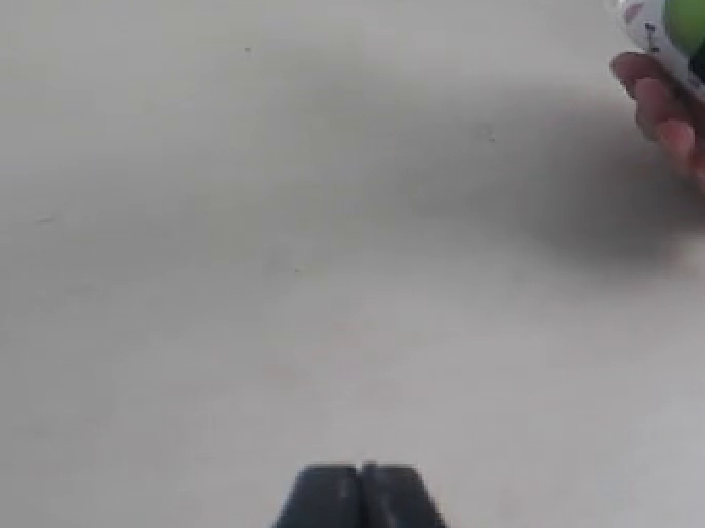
Tell me: the spot at (379, 429) or the spot at (458, 84), which is nearer the camera? Reply in plain English.
Answer: That would be the spot at (379, 429).
need distance the spot at (240, 260) to the spot at (275, 389)
Report lengths in inches. Reply in plain English.
Answer: That's roughly 2.7 inches.
How distant is the spot at (379, 429) from the spot at (219, 223)? Report lengths in inches. Reply in plain English.
Answer: That's roughly 4.8 inches.
Which of the spot at (410, 165) or the spot at (275, 389) is the shorter distance from the camera? Reply in plain English.
Answer: The spot at (275, 389), by the look of it.
Camera distance of the spot at (240, 260)? Report lengths in inches. Reply in plain English.
Answer: I'd say 17.5 inches.
